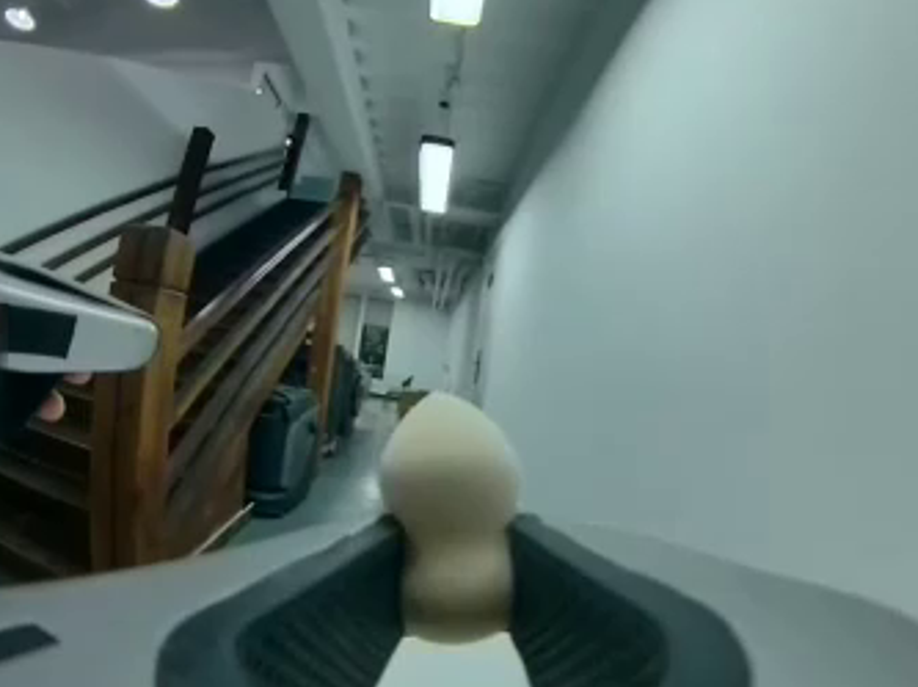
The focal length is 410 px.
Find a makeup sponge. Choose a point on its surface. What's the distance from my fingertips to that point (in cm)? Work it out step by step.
Where the fingertips would meet: pixel (436, 505), depth ~ 10.7 cm
Makeup sponge: pixel (453, 525), depth ~ 9.6 cm
Forward = object depth - fingertip depth = 9.6 - 10.7 = -1.1 cm
Right of the fingertips ~ 0.5 cm
Down from the fingertips ~ 0.0 cm
Total distance = sqrt(forward**2 + right**2 + down**2) = sqrt((-1.1)**2 + 0.5**2 + 0.0**2) = 1.2 cm
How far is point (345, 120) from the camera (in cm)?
234.8
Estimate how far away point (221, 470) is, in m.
1.683
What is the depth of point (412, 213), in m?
4.036
